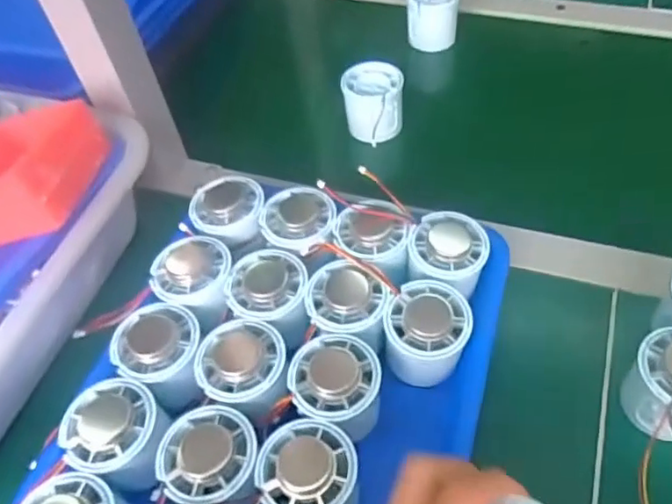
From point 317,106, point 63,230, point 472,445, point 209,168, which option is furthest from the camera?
point 317,106

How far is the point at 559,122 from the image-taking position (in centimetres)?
71.2

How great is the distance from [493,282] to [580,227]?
1.292 ft

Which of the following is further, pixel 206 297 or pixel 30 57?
pixel 30 57

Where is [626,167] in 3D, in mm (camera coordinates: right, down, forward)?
(356, -104, 714)

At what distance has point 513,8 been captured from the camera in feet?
2.173

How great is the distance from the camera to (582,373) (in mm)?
402

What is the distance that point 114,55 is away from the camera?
44.2 centimetres

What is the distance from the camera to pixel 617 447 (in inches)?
14.59

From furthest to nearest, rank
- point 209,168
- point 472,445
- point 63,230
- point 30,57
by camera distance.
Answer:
point 30,57
point 209,168
point 63,230
point 472,445

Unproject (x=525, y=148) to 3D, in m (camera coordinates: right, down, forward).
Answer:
(0.237, -0.129, 0.737)

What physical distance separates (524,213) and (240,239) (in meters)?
0.451

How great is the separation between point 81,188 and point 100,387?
0.447 ft

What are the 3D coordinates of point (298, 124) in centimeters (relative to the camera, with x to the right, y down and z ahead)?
(-5.1, -17.6, 83.4)

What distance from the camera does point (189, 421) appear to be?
14.05 inches

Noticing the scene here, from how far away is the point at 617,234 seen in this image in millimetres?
736

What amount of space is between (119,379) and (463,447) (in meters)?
0.213

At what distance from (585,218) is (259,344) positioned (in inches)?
20.81

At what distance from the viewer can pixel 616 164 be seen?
715 mm

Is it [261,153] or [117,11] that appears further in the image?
[261,153]

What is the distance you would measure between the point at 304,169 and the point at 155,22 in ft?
0.979

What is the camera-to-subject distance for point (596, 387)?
0.394m
